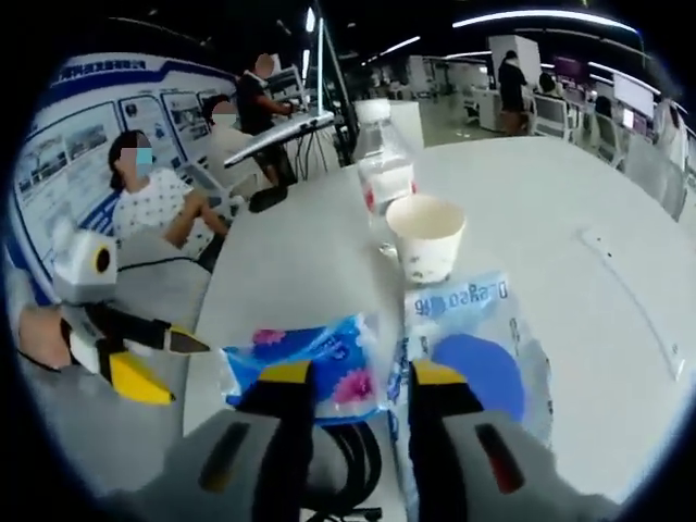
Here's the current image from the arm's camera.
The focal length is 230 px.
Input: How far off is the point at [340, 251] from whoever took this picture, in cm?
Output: 30.3
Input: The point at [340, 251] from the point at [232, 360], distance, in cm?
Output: 19.3
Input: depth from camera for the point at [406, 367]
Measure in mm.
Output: 166
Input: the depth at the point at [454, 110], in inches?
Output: 147.5
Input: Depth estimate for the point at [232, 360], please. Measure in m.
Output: 0.161
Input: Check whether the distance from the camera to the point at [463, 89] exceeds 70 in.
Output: yes
